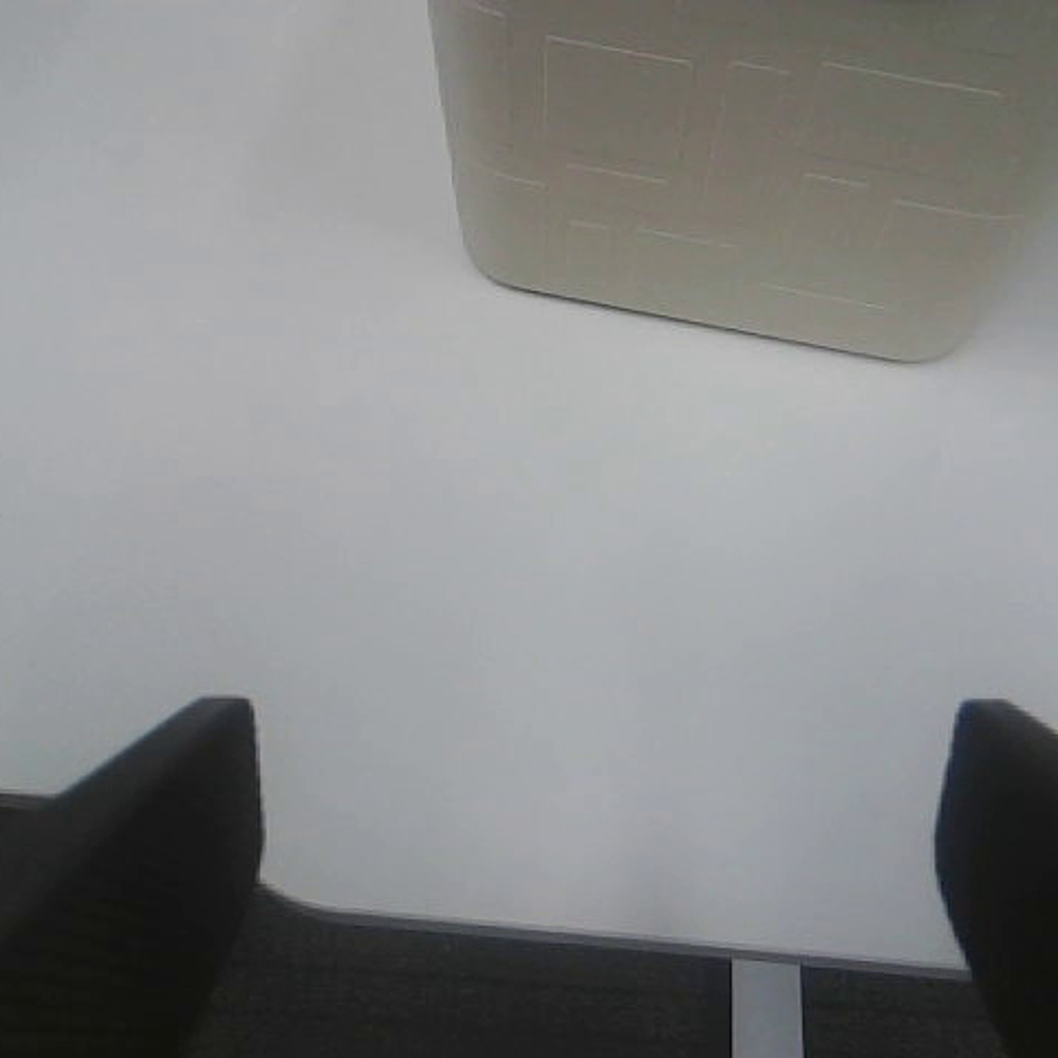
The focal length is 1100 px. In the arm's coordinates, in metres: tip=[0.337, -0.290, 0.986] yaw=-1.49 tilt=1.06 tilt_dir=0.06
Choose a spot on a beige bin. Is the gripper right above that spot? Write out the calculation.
Beige bin: pixel (779, 155)
Spot straight below the gripper: below the picture
Gap right in the picture ≈ 0.056 m
Gap up in the picture ≈ 0.216 m
Picture right, in the arm's axes = (cos(yaw), sin(yaw)) = (cos(-1.49), sin(-1.49)) = (0.081, -0.997)
Picture up, in the arm's axes = (-sin(yaw), cos(yaw)) = (0.997, 0.081)
Move = gap right · picture right + gap up · picture up = 0.056 · (0.081, -0.997) + 0.216 · (0.997, 0.081) = (0.220, -0.038) m
Goal = tip + move = (0.337, -0.290) + (0.220, -0.038) = (0.557, -0.328) m
Distance to move = √(0.220² + (-0.038)²) = 0.223 m
Lined up (within 0.02 m)? 0.223 ≥ 0.02, so no
